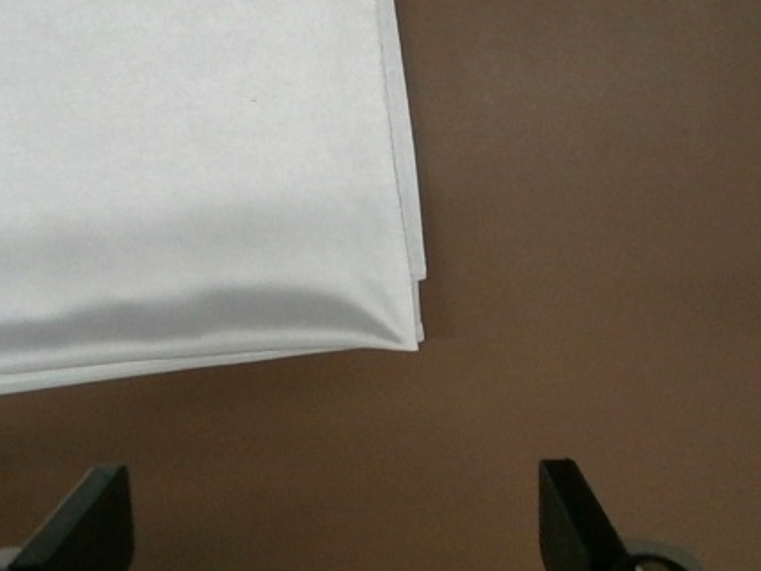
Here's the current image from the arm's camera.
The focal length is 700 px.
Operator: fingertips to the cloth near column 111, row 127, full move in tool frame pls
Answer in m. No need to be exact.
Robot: 0.15 meters left; 0.08 meters up; 0.26 meters forward
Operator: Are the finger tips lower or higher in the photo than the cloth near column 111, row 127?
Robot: lower
